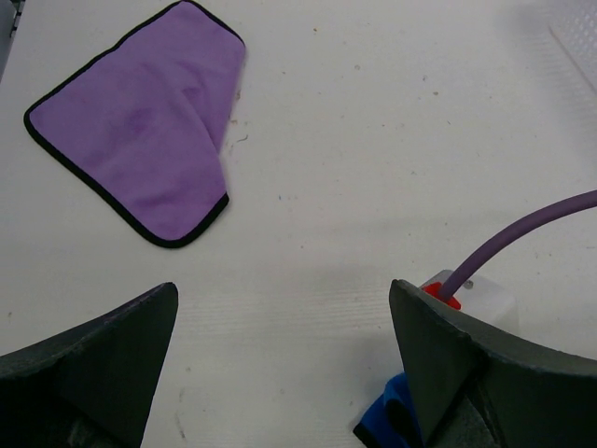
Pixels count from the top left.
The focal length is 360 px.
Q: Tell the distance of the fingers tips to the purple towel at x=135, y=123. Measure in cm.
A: 38.0 cm away.
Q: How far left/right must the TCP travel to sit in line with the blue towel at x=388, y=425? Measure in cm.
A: That's 8.2 cm right.
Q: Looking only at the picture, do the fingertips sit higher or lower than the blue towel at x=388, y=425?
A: The fingertips are higher in the picture.
